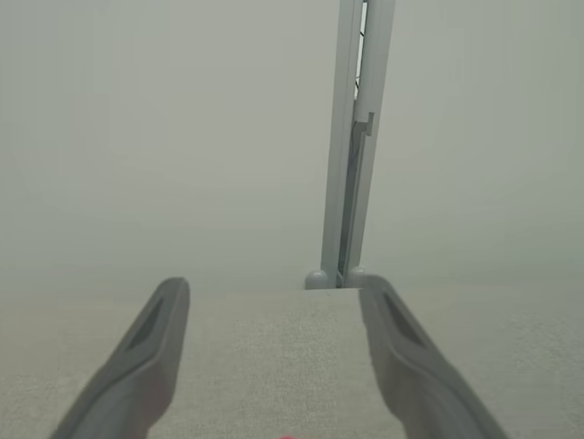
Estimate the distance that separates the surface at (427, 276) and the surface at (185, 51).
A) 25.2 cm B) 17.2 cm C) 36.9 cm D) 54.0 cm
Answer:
D) 54.0 cm
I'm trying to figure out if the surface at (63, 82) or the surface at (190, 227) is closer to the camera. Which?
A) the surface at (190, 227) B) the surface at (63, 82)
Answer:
B) the surface at (63, 82)
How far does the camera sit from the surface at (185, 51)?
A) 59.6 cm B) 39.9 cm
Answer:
A) 59.6 cm
